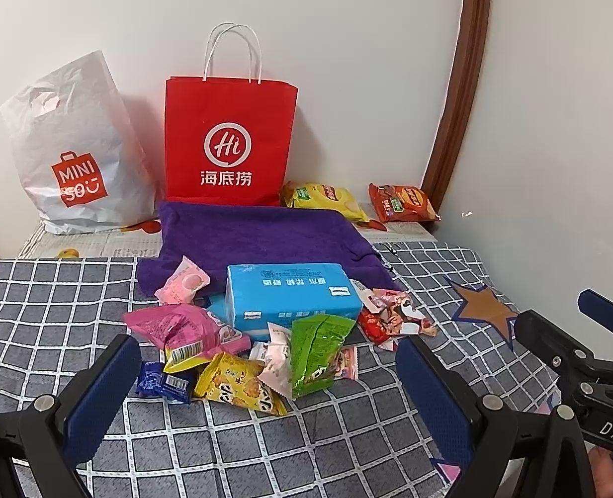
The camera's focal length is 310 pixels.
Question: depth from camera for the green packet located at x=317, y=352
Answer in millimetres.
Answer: Approx. 279 millimetres

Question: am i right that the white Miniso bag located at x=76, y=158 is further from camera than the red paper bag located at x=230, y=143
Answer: No

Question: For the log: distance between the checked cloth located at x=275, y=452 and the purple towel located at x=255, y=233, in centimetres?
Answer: Approx. 38.8 centimetres

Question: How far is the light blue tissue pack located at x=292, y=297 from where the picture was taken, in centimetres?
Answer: Approx. 34.7 centimetres

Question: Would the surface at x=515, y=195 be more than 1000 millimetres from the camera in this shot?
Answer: No

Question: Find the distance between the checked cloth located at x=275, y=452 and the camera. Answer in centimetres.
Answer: Approx. 23.7 centimetres

